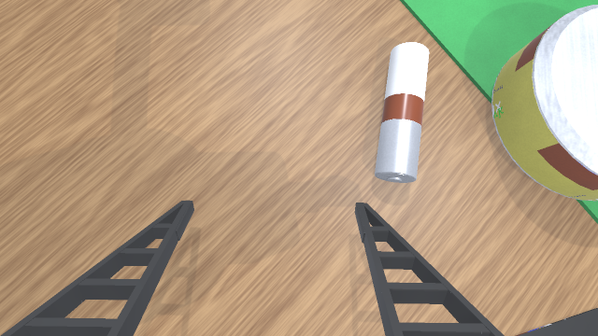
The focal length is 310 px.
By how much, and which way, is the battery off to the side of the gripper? 5.6 cm right
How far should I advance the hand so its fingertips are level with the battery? 2.9 cm
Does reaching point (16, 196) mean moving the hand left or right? left
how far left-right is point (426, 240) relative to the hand 6.9 cm right
